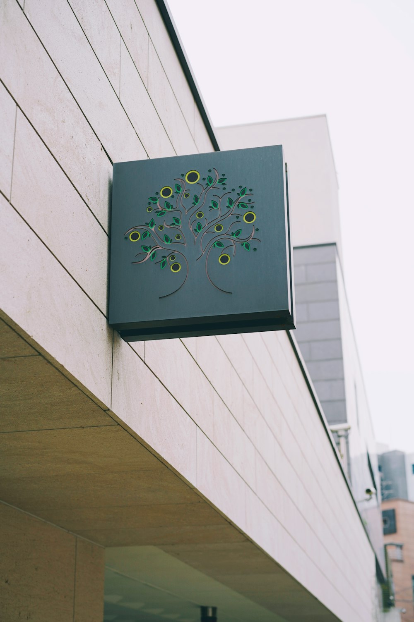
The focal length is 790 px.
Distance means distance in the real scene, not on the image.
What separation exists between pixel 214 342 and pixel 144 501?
1.38m

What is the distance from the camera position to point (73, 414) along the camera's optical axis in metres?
3.45

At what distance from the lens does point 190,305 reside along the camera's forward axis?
359cm

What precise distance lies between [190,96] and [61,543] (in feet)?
10.7

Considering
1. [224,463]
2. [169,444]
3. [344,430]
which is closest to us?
[169,444]

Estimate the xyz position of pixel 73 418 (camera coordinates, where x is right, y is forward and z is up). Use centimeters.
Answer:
(-59, 350, -47)

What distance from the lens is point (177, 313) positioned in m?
3.60

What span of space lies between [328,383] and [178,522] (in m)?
14.9

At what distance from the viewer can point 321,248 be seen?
21.9 metres

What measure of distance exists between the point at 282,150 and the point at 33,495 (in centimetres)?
246

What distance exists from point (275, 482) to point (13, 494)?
4.08m

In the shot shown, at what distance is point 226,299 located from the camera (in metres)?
3.56

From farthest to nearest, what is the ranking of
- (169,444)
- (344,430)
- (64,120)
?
1. (344,430)
2. (169,444)
3. (64,120)

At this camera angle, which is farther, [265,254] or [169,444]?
[169,444]

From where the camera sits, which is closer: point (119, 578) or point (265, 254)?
point (265, 254)

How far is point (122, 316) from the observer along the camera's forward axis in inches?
141

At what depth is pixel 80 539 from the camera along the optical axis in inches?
228

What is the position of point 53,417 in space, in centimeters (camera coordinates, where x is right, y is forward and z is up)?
(-68, 349, -47)

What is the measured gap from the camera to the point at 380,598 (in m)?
26.5

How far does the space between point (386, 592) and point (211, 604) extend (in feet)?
69.1

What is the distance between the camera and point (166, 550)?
6719 mm

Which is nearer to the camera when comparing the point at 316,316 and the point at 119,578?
the point at 119,578

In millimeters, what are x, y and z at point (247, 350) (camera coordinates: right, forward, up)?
(373, 7273, -362)
